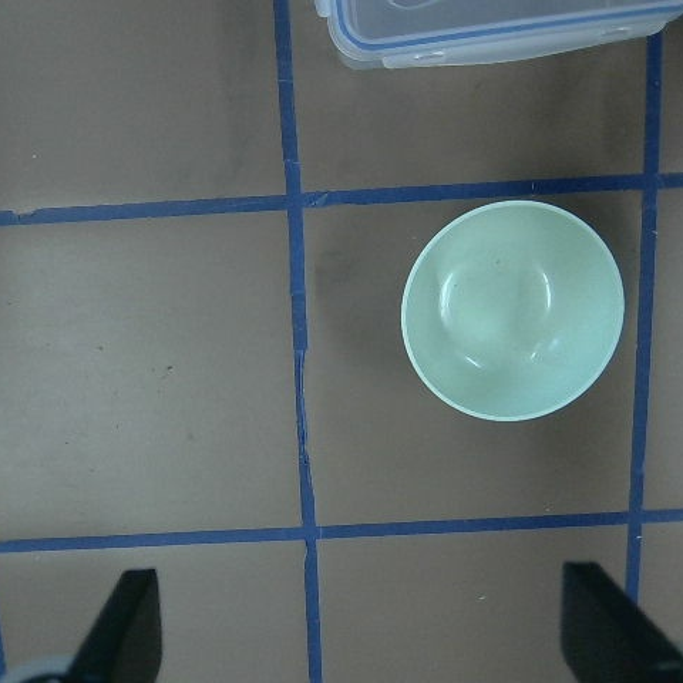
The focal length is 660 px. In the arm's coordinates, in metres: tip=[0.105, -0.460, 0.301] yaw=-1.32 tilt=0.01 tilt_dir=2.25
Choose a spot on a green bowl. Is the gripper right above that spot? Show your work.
Green bowl: at (514, 292)
Spot straight below the gripper: (330, 372)
Offset right in the picture ≈ 0.126 m
Offset up in the picture ≈ 0.053 m
Picture right, in the arm's axes = (cos(yaw), sin(yaw)) = (cos(-1.32), sin(-1.32)) = (0.248, -0.969)
Picture up, in the arm's axes = (-sin(yaw), cos(yaw)) = (0.969, 0.248)
Move = offset right × picture right + offset up × picture up = 0.126 × (0.248, -0.969) + 0.053 × (0.969, 0.248) = (0.083, -0.109) m
Goal = tip + move = (0.105, -0.460) + (0.083, -0.109) = (0.188, -0.569) m
Distance to move = √(0.083² + (-0.109)²) = 0.137 m
Lined up (within 0.02 m)? 0.137 ≥ 0.02, so no
